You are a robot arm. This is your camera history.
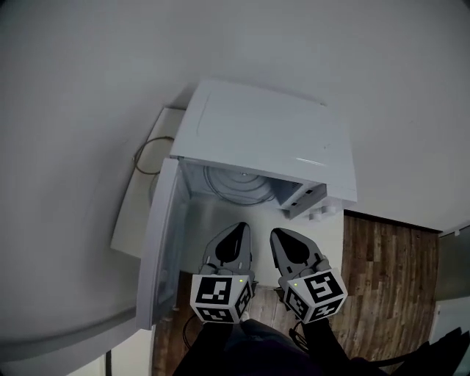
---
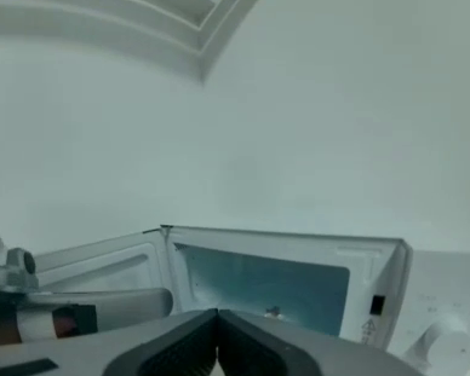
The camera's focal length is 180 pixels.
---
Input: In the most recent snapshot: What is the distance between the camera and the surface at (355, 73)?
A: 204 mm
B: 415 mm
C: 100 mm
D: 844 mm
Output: B: 415 mm
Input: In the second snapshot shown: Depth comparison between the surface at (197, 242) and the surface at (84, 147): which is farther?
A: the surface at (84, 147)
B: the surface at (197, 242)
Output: A: the surface at (84, 147)
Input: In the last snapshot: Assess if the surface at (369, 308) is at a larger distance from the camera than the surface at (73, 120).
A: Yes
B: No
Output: B: No
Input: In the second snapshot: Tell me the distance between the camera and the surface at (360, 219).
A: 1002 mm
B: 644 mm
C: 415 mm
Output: C: 415 mm
